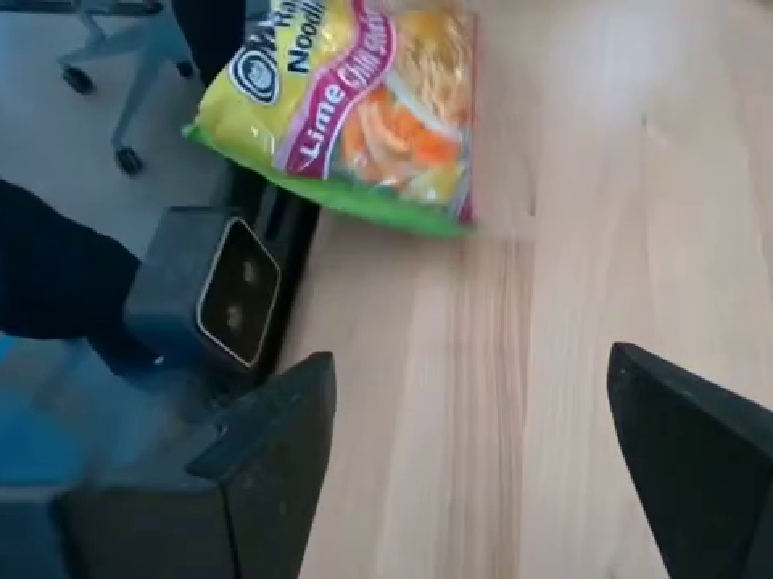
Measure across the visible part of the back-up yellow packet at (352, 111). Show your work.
Actual span ≈ 10.2 cm
Edges: (204, 95), (471, 125)
Span in the image = √((471 - 204)² + (125 - 95)²) = 269 px
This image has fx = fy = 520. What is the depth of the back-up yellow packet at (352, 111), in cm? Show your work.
Distance = focal length · actual span / span in the image = 520 · 10.2 / 269 = 19.7 cm
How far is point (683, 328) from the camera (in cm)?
20.0
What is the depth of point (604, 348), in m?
0.198
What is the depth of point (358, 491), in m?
0.182
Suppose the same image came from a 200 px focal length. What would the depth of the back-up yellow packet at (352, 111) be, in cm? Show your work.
Distance = focal length · actual span / span in the image = 200 · 10.2 / 269 = 7.6 cm
